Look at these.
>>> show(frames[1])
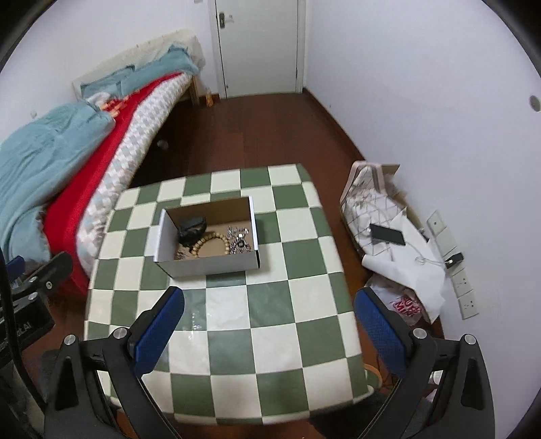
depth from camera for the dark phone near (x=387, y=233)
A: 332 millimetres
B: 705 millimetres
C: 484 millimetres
B
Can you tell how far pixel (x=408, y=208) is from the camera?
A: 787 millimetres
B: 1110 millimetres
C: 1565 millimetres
A
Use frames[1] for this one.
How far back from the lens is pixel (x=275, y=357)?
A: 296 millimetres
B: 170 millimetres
A
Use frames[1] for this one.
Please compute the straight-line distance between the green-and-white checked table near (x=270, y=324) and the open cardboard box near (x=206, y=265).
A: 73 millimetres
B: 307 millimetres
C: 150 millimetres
C
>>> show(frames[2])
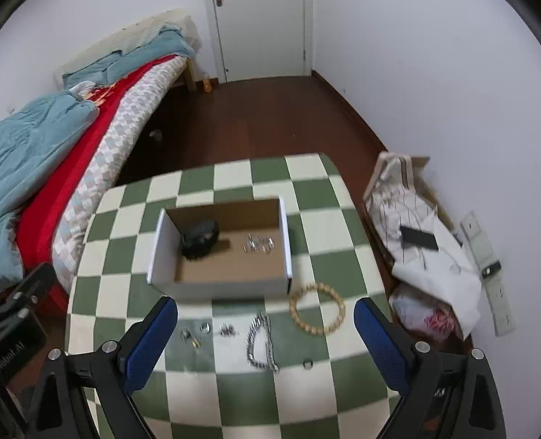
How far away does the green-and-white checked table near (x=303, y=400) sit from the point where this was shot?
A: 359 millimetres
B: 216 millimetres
B
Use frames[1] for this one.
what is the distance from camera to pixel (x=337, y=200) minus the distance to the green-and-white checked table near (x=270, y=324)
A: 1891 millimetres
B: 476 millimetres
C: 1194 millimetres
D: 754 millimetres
D
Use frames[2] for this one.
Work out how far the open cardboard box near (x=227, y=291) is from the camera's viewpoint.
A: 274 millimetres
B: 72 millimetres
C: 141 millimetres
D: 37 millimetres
A
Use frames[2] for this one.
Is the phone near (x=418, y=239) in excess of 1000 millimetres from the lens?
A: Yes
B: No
B
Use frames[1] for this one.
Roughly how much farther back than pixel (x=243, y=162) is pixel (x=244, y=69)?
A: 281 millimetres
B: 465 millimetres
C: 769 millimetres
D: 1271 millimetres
B
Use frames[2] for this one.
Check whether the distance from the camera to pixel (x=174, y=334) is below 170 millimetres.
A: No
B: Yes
A
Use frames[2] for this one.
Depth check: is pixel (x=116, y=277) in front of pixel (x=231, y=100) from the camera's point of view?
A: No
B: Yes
B
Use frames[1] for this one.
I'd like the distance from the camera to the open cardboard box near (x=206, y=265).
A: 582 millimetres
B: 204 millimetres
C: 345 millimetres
C
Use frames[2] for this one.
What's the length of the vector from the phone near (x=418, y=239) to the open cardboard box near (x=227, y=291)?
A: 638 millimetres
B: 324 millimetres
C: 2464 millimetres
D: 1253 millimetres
A
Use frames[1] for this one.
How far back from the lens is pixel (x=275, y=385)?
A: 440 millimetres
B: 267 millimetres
B
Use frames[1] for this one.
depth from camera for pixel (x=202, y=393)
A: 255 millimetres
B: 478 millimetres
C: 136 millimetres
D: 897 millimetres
A
